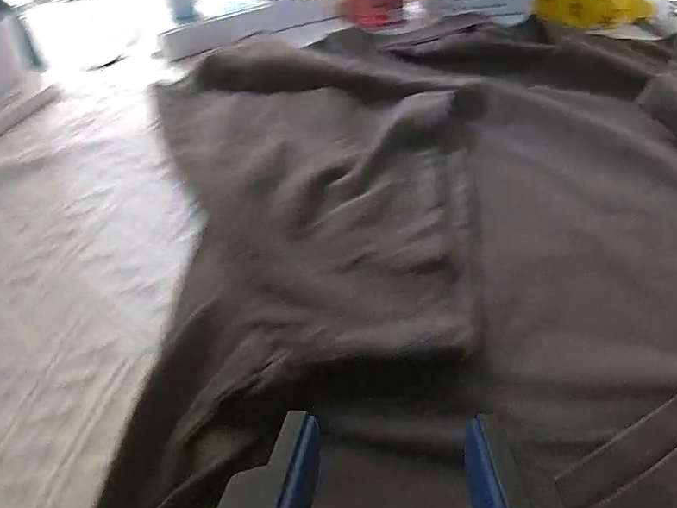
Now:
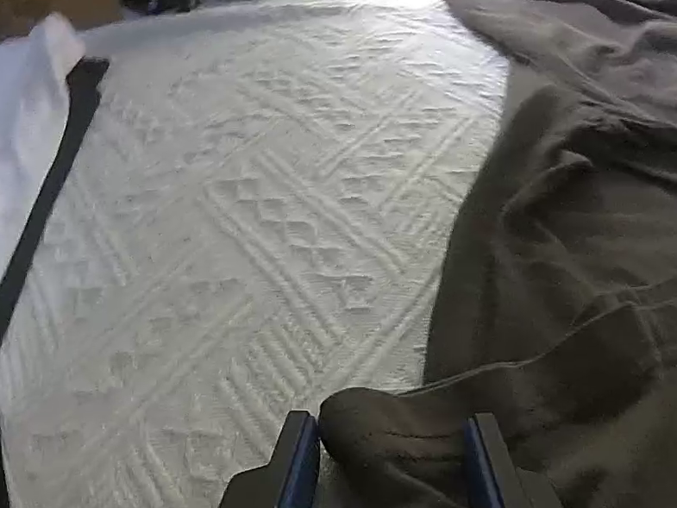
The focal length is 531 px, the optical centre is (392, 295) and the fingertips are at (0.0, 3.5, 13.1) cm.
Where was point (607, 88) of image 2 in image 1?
[311, 260]
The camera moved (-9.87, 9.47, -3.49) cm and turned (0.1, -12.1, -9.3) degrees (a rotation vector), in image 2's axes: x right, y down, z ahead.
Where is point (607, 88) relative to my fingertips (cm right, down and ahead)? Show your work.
Match in image 1: (311, 260)
Lens distortion: too large to triangulate
Estimated depth ≈ 25.7 cm
Right of the camera ≈ 11.7 cm
Down from the camera ≈ -11.3 cm
Offset = (right, down, depth) - fingertips = (11.7, -11.3, 25.7) - (0.0, 3.5, 13.1) = (11.7, -14.8, 12.6) cm
If I closed now, would that point be between the fingertips? no
